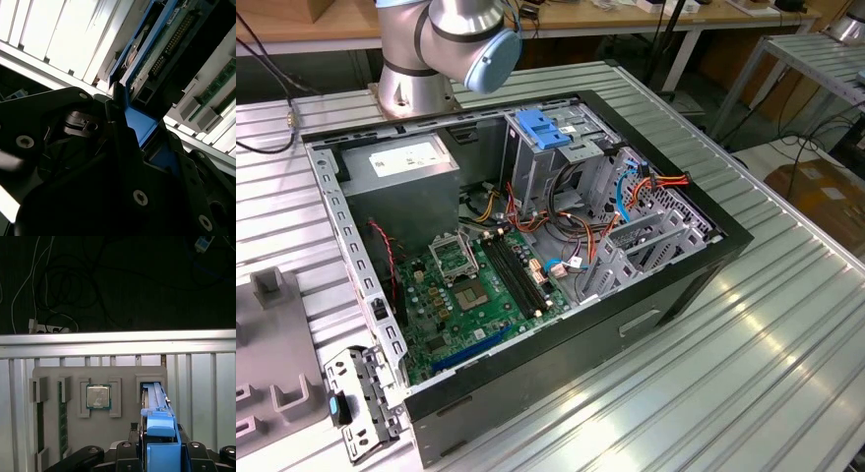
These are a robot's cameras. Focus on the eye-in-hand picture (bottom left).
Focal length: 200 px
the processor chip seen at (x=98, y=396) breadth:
36 mm.
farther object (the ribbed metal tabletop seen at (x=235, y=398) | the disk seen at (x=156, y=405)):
The ribbed metal tabletop.
